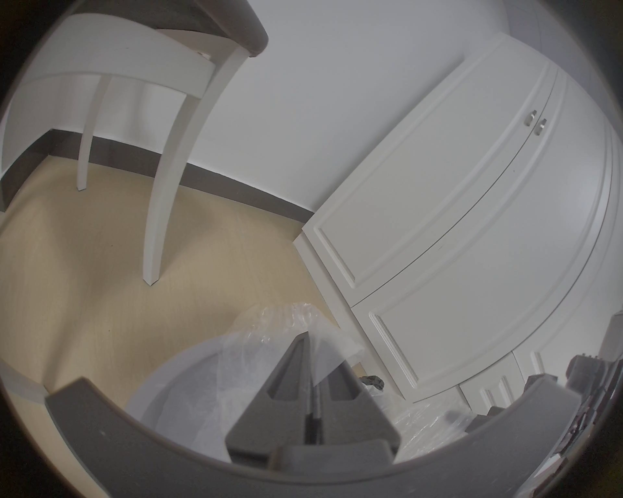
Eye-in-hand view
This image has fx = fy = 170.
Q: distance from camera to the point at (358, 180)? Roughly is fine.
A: 59 centimeters
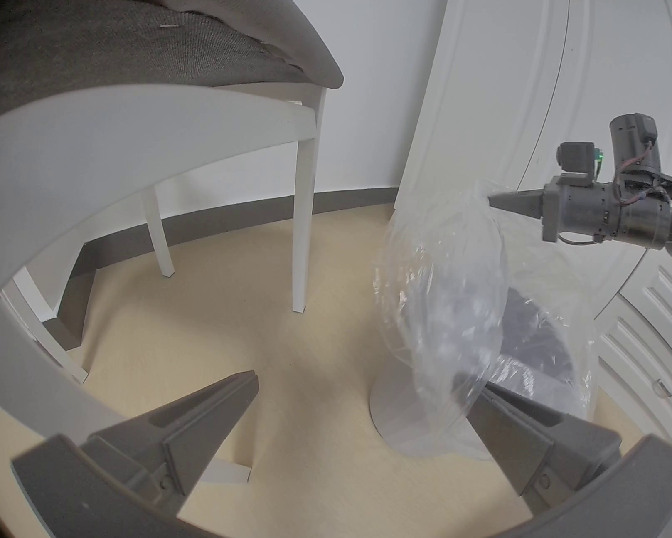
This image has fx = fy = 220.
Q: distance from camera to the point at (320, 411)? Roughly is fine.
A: 31 centimeters
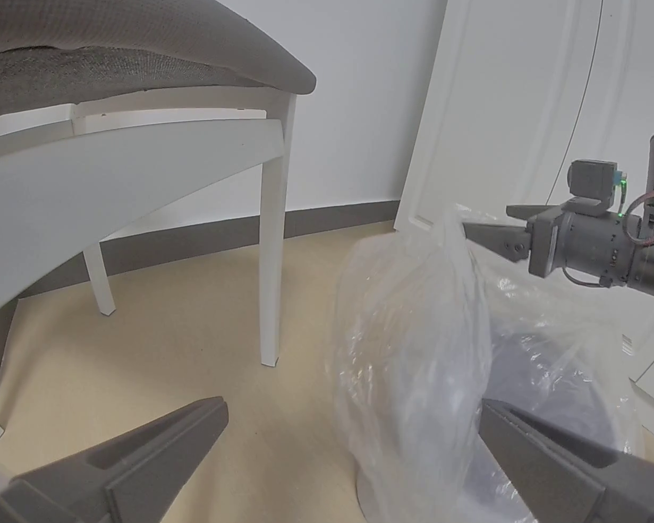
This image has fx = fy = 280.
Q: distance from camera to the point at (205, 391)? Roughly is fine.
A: 39 centimeters
